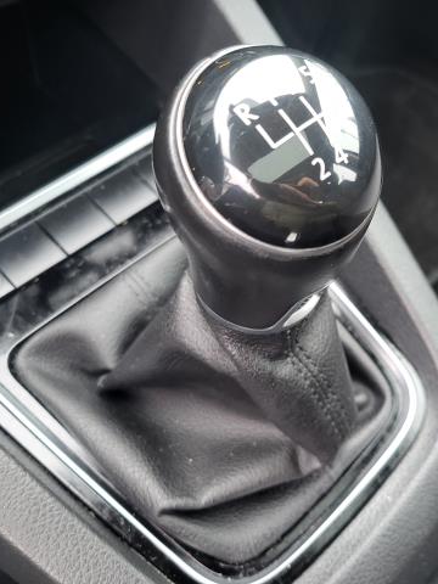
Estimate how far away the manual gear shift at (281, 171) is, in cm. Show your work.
Edge pixels: (263, 46), (263, 331)
Physical size: about 7.3 cm
Size in the image = 331 - 46 = 285 px
Focal length: about 580 px
Depth = focal length * physical size / size in the image = 580 * 7.3 / 285 = 14.9 cm
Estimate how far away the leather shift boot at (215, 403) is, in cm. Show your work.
Edge pixels: (118, 273), (320, 500)
Physical size: about 11.3 cm
Size in the image = sqrt((320 - 118)^2 + (500 - 273)^2) = 304 px
Depth = focal length * physical size / size in the image = 580 * 11.3 / 304 = 21.6 cm
